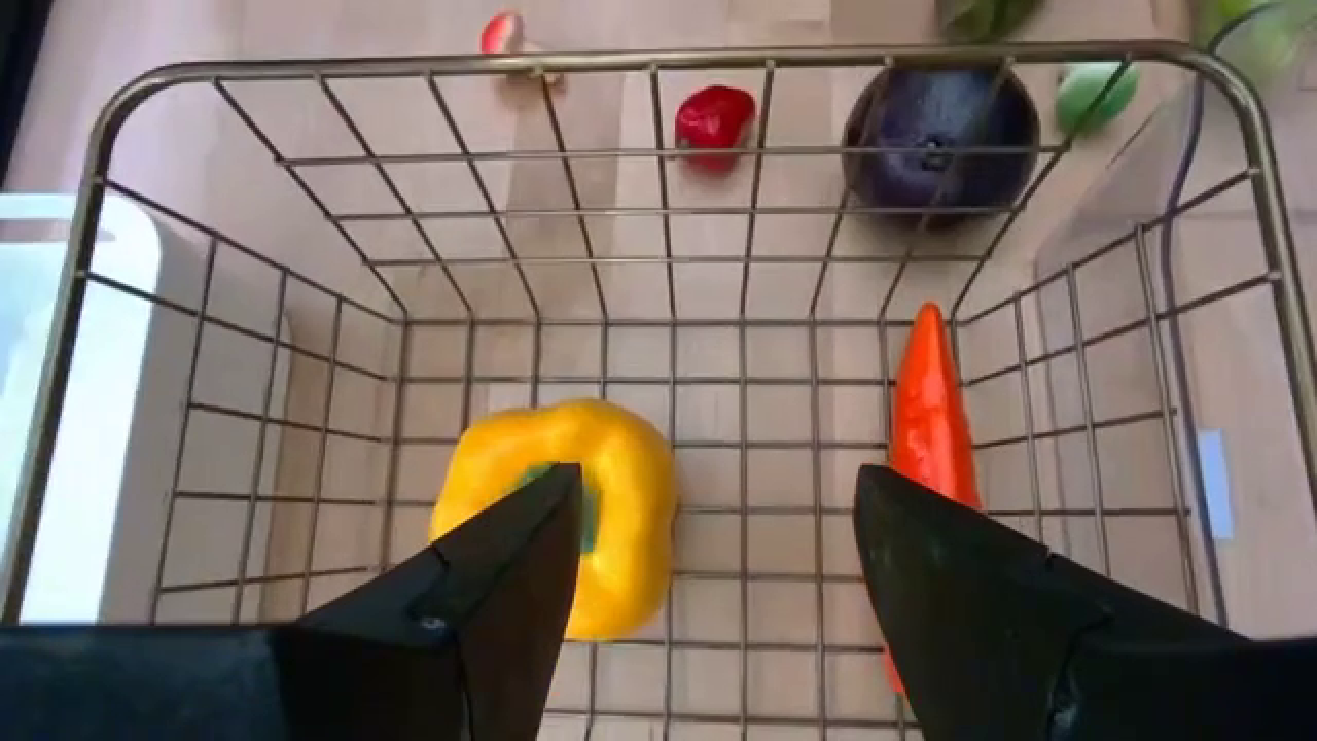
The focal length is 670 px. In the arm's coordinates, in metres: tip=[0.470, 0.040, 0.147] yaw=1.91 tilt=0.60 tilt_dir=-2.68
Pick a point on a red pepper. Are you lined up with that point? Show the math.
Red pepper: at (931, 425)
Going straight down, the gripper lands at: (725, 524)
Gap right in the image ≈ 0.073 m
Gap up in the image ≈ 0.034 m
Image right, in the arm's axes = (cos(yaw), sin(yaw)) = (cos(1.91), sin(1.91)) = (-0.333, 0.943)
Image up, in the arm's axes = (-sin(yaw), cos(yaw)) = (-0.943, -0.333)
Move = gap right * image right + gap up * image up = 0.073 * (-0.333, 0.943) + 0.034 * (-0.943, -0.333) = (-0.056, 0.058) m
New position = tip + move = (0.470, 0.040) + (-0.056, 0.058) = (0.414, 0.098) m
Distance to move = sqrt((-0.056)^2 + 0.058^2) = 0.081 m
Lined up (within 0.02 m)? 0.081 >= 0.02, so no
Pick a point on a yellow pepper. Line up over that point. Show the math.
Yellow pepper: at (587, 433)
Going straight down, the gripper lands at: (725, 524)
Gap right in the image ≈ -0.041 m
Gap up in the image ≈ 0.025 m
Image right, in the arm's axes = (cos(yaw), sin(yaw)) = (cos(1.91), sin(1.91)) = (-0.333, 0.943)
Image up, in the arm's axes = (-sin(yaw), cos(yaw)) = (-0.943, -0.333)
Move = gap right * image right + gap up * image up = -0.041 * (-0.333, 0.943) + 0.025 * (-0.943, -0.333) = (-0.010, -0.047) m
New position = tip + move = (0.470, 0.040) + (-0.010, -0.047) = (0.460, -0.007) m
Distance to move = sqrt((-0.010)^2 + (-0.047)^2) = 0.048 m
Lined up before the move (within 0.02 m)? 0.048 >= 0.02, so no
